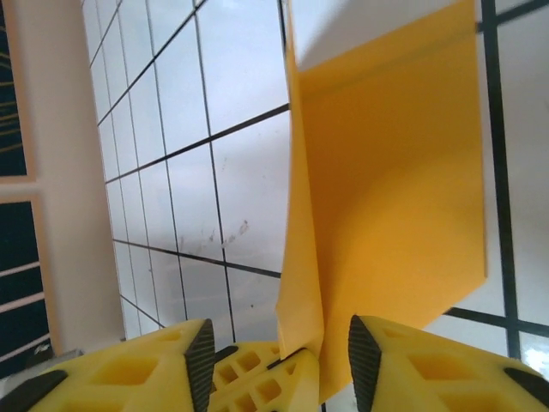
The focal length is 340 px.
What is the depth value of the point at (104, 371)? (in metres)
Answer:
0.067 m
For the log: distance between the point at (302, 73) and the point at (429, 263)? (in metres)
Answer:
0.113 m
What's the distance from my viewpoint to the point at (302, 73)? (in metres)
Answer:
0.179 m
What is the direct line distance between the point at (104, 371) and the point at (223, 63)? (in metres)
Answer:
0.219 m
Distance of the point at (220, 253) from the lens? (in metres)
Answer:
0.277 m
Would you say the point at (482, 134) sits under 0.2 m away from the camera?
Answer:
yes
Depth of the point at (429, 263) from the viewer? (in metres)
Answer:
0.135 m
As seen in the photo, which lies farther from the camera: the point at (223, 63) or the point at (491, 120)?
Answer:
the point at (223, 63)
